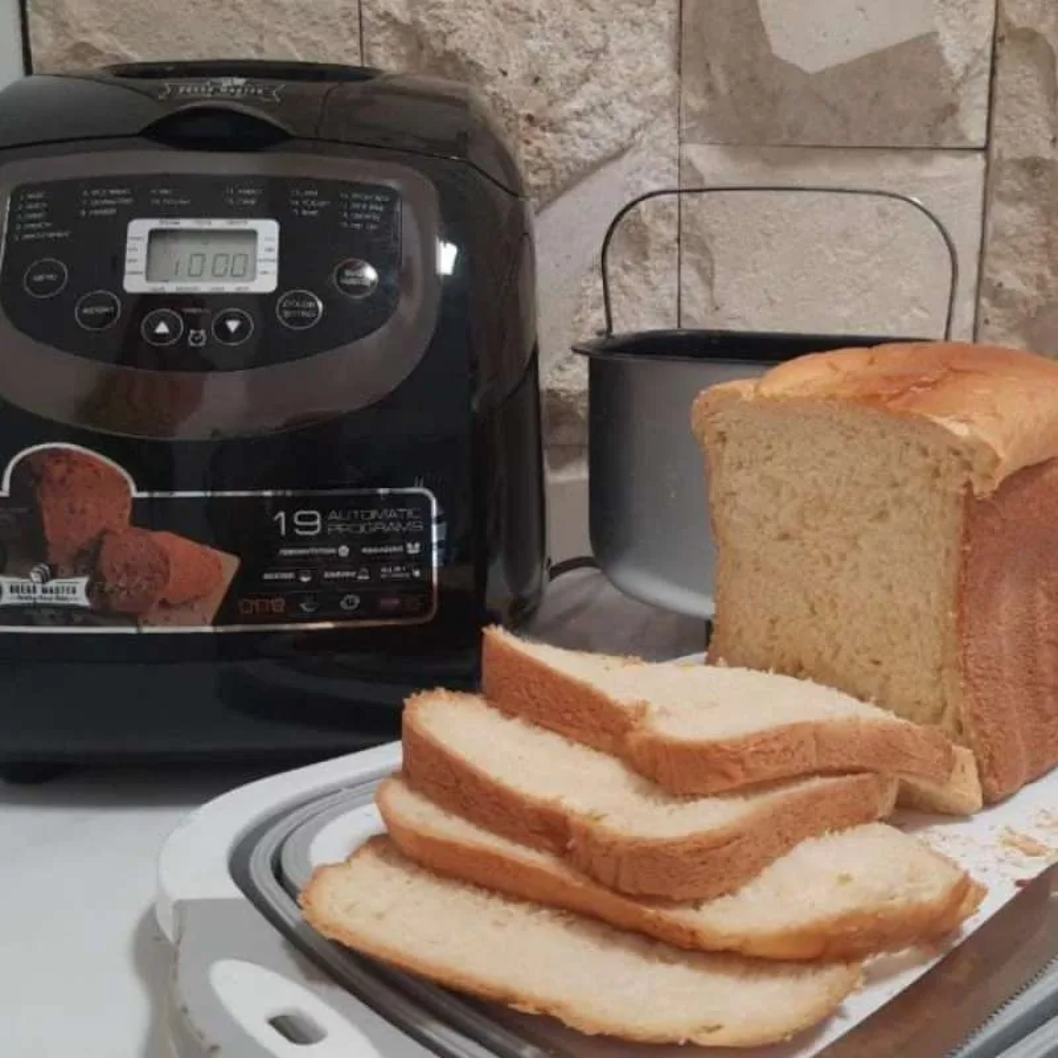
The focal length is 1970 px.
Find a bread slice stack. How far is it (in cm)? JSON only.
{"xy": [646, 847], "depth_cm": 49.4}
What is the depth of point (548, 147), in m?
0.827
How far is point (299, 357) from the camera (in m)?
0.595
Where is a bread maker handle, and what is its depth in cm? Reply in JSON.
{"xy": [790, 189], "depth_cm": 74.9}
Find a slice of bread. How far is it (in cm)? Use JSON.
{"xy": [747, 921], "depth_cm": 48.9}
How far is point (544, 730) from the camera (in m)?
0.587
